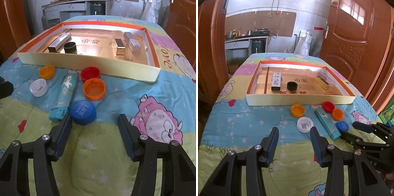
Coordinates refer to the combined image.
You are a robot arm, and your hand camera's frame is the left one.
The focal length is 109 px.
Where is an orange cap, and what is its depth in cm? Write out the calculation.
Location: (94, 88)
Edge pixels: (83, 89), (105, 89)
Apparent size = 105 - 83 = 22 px
Physical size ≈ 3.0 cm
Depth = focal length × physical size / apparent size = 109 × 3.0 / 22 = 14.9 cm
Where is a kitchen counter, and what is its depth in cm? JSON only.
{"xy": [76, 6], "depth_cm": 134.5}
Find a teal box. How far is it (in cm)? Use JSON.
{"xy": [63, 95], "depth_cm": 13.9}
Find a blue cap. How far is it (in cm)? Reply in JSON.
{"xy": [82, 112], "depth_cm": 11.7}
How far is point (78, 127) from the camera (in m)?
0.119
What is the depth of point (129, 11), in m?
1.569
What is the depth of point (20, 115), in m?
0.129
